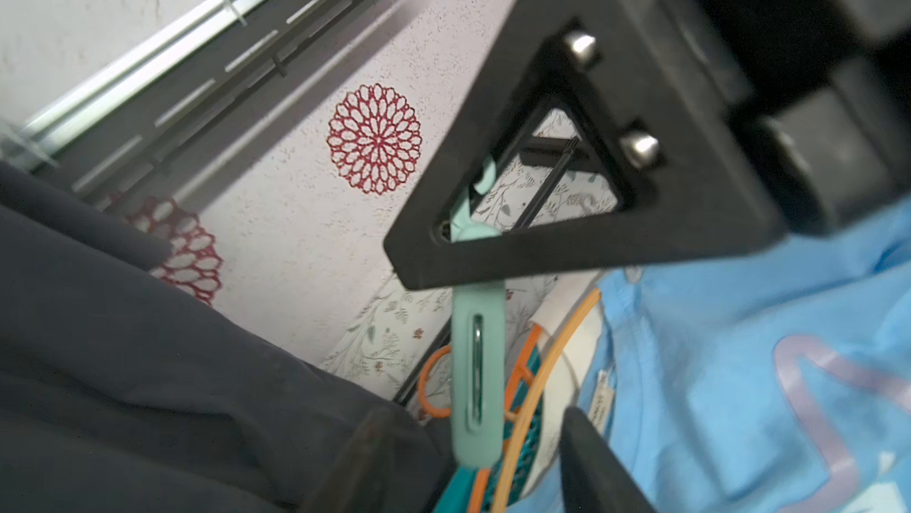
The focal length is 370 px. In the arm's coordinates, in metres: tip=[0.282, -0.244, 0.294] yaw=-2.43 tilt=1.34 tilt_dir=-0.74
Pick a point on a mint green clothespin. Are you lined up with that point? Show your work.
Mint green clothespin: at (477, 367)
Going straight down, the gripper lands at: (485, 427)
Gap right in the picture ~ 0.009 m (measured parallel to the ground, though from here the point appears left of the landing spot)
Gap up in the picture ~ 0.004 m
Picture right, in the arm's axes = (cos(yaw), sin(yaw)) = (cos(-2.43), sin(-2.43)) = (-0.757, -0.653)
Picture up, in the arm's axes = (-sin(yaw), cos(yaw)) = (0.653, -0.757)
Move = gap right * picture right + gap up * picture up = 0.009 * (-0.757, -0.653) + 0.004 * (0.653, -0.757) = (-0.004, -0.009) m
Goal = tip + move = (0.282, -0.244) + (-0.004, -0.009) = (0.278, -0.253) m
Length of the move = sqrt((-0.004)**2 + (-0.009)**2) = 0.010 m
Lined up (within 0.02 m)? 0.010 < 0.02, so yes
